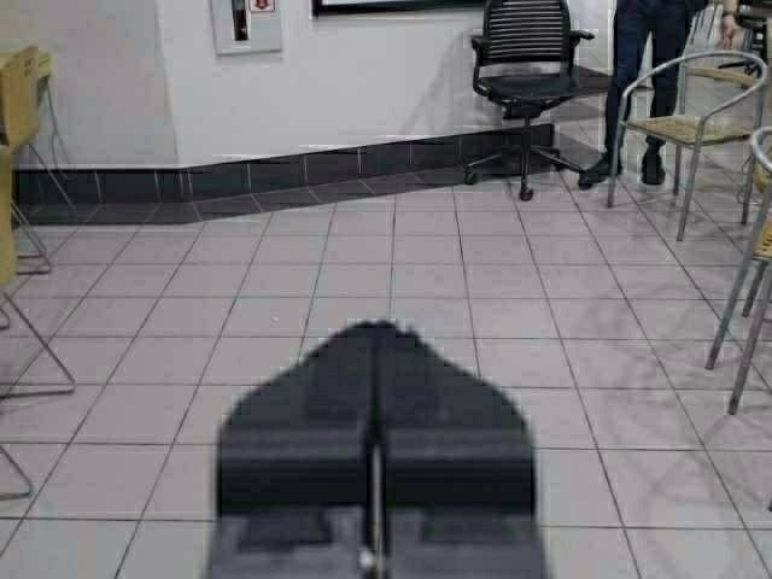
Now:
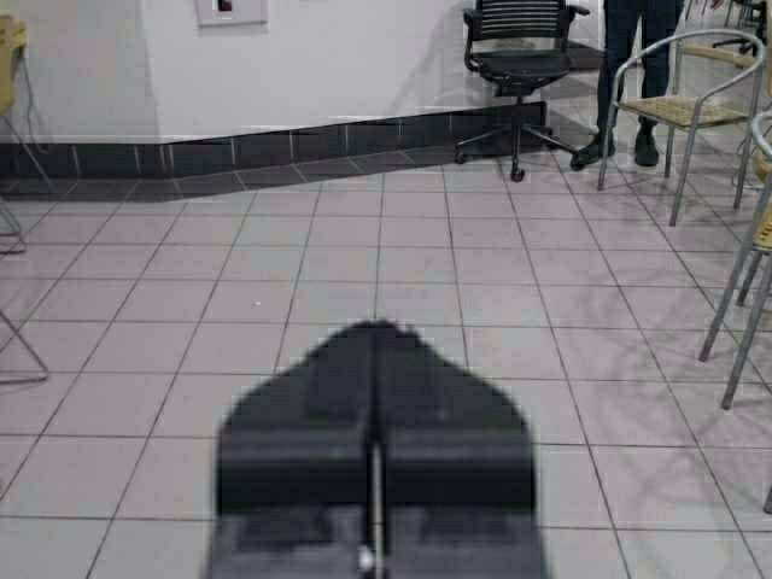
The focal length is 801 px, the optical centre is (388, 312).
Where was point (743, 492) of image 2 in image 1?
[750, 492]
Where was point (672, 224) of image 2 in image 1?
[679, 240]
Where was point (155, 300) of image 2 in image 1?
[176, 317]
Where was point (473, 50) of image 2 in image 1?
[481, 74]
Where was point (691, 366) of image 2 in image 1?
[698, 374]
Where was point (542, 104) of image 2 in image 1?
[550, 125]
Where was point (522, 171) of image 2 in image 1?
[531, 191]
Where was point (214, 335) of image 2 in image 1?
[233, 349]
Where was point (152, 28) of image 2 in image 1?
[172, 57]
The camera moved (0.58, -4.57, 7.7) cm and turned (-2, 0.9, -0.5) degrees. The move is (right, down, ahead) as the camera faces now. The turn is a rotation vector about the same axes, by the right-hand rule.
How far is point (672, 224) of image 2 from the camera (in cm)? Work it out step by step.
Match in image 1: (679, 240)
Lens distortion: small
Without the rotation = (679, 240) rotated by (2, -0.9, 0.5) degrees = (667, 215)
Disparity in y = 215 − 224 = -9 px, too small to triangulate
Depth ≈ 310.5 cm
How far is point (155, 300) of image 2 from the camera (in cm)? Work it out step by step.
Match in image 1: (176, 317)
Lens distortion: small
Without the rotation = (176, 317) rotated by (2, -0.9, 0.5) degrees = (162, 287)
Disparity in y = 287 − 300 = -13 px
Pixels from centre = 287 − 312 = -25 px
Depth = (focal length × move down − pixels from centre × move ahead) ÷ disparity = (801 × (-4.57) − (-25) × 7.7) ÷ (-13) = (-3660.57 − (-192.5)) ÷ (-13) = -3468.07 ÷ (-13) = 266.8 cm
